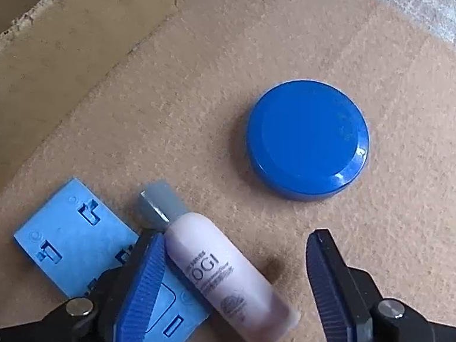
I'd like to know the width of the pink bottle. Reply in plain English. Around 2.0 centimetres across.
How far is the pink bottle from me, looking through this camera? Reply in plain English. About 11.5 centimetres from the camera.
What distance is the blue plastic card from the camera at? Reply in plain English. I'd estimate 12.7 centimetres.
